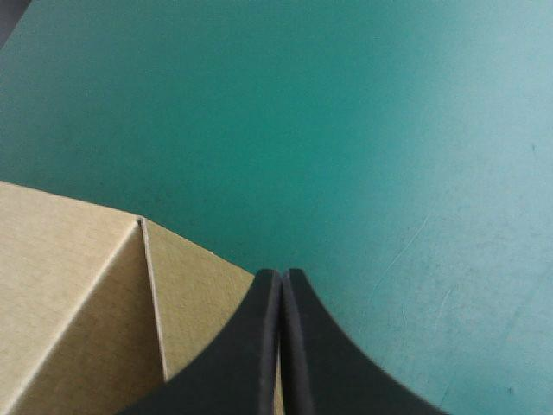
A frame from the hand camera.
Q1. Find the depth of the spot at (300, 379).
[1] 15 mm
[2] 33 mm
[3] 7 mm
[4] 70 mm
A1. [4] 70 mm

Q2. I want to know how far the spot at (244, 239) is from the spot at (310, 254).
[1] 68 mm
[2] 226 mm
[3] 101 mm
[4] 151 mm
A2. [1] 68 mm

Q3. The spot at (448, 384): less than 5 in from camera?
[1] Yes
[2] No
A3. [2] No

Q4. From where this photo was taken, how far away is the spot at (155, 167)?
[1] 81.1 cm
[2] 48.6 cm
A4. [2] 48.6 cm

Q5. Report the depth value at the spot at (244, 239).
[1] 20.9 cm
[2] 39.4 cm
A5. [2] 39.4 cm

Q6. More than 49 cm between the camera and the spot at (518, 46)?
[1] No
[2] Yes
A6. [1] No

